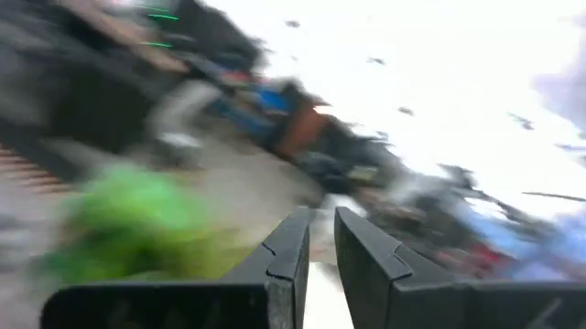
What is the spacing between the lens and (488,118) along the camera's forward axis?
9.541 feet

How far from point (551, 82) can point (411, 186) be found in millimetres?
1557

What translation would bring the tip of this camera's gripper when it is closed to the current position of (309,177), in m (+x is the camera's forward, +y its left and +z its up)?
(3.456, -0.162, -0.109)

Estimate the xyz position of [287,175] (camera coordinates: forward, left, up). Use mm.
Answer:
(3568, 91, -106)

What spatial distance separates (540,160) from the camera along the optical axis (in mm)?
2846

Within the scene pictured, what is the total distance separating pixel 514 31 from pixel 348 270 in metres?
3.44

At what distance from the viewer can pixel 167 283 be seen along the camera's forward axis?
0.04 m

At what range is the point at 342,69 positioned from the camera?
3146 millimetres

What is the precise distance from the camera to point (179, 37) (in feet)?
9.58

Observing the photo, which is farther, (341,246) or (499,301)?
(341,246)

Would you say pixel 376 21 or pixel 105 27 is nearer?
pixel 105 27

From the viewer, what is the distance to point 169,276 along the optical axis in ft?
0.74

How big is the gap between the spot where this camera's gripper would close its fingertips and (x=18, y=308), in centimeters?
27.3

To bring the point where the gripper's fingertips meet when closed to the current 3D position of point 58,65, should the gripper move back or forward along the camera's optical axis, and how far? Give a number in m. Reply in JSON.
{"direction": "forward", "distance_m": 1.850}

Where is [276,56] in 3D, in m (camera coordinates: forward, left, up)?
(3.196, 0.210, 1.199)

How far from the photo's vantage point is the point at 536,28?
258.3cm

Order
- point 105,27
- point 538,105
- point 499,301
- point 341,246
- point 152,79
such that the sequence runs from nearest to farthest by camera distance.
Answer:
point 499,301
point 341,246
point 105,27
point 152,79
point 538,105

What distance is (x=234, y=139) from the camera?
11.460ft

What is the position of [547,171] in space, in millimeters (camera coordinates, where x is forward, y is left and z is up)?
(2843, -2439, -41)

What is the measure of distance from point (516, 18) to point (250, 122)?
2.75 metres

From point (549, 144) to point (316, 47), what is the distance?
2473 millimetres

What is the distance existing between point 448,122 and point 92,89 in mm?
3148

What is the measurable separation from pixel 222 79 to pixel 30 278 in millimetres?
3159

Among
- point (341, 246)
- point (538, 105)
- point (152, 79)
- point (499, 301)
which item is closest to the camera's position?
point (499, 301)

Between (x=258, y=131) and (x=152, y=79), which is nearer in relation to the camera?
(x=152, y=79)

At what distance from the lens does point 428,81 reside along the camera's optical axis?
2.98m

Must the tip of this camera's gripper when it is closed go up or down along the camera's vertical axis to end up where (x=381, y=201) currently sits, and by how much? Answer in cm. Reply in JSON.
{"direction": "down", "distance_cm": 36.7}
